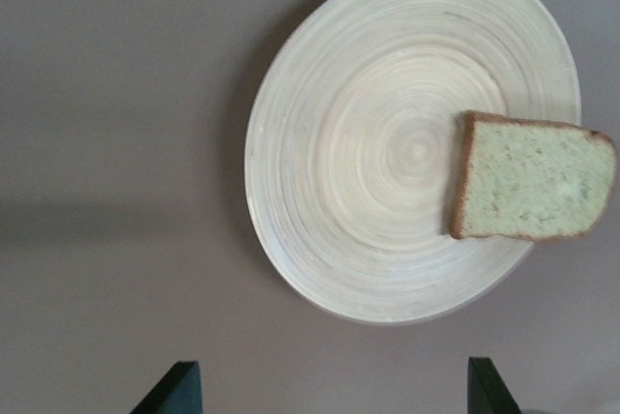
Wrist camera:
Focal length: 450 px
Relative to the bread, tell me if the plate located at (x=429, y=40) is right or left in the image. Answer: Left.
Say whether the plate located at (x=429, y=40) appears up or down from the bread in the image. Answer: Up.
